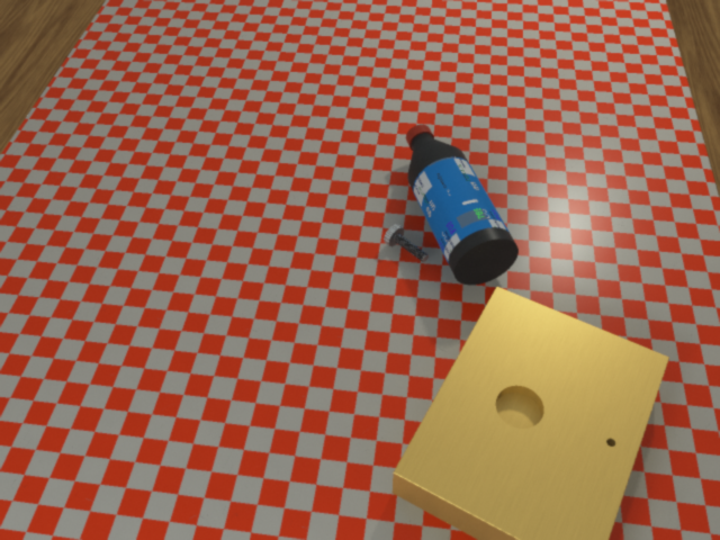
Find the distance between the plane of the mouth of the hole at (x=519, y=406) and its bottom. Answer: 0.013 m.
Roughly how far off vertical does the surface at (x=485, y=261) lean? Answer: 0°.
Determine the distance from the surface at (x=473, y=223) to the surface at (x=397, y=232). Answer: 0.091 m.
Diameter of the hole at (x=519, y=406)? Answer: 0.039 m.
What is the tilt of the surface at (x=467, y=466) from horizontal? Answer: 0°.
